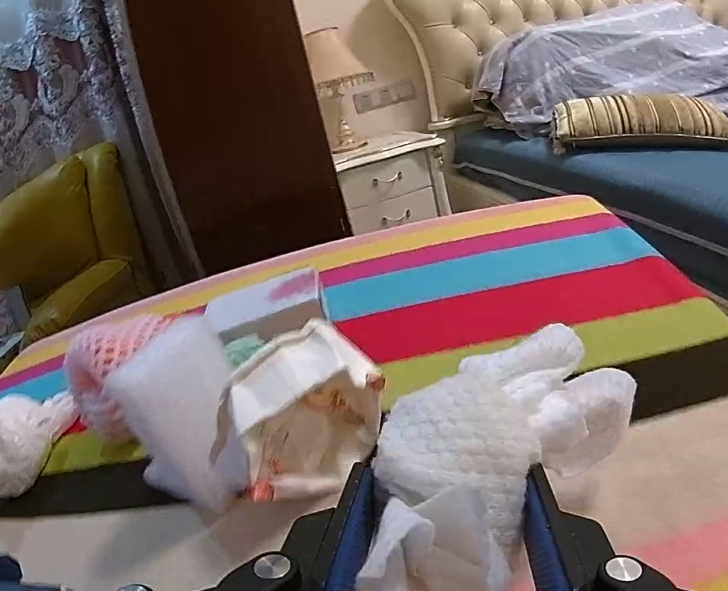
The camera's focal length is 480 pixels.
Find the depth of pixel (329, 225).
80.5 centimetres.
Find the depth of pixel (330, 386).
18.2 centimetres.
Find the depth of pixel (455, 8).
164.4 centimetres.
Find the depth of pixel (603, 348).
22.3 centimetres.
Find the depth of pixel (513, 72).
142.1 centimetres.
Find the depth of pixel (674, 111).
98.9 centimetres.
